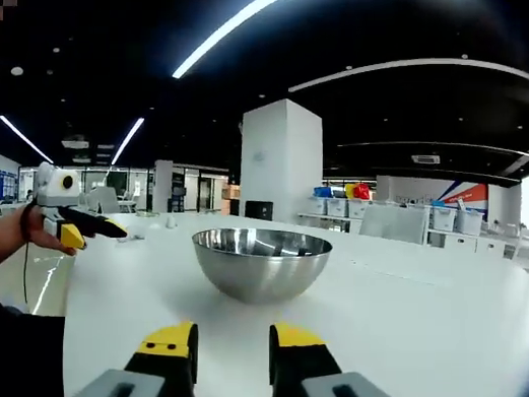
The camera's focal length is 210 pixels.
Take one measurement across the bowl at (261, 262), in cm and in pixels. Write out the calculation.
Real span ≈ 15.1 cm
Opposite edges: (200, 265), (323, 268)
Span in pixels = √((323 − 200)² + (268 − 265)²) = 123 px
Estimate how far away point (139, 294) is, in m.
0.292
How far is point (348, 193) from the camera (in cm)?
234.6
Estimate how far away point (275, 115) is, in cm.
310.5
